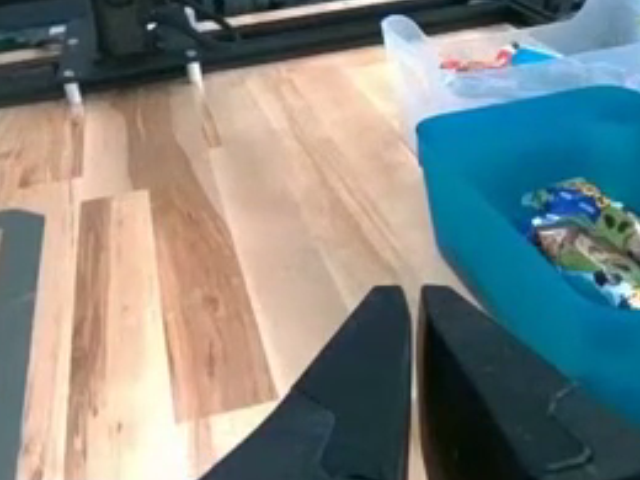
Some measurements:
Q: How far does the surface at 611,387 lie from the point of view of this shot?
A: Looks like 29.3 cm.
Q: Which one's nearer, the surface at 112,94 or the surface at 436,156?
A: The surface at 436,156, it seems.
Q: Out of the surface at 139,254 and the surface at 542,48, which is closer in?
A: The surface at 139,254.
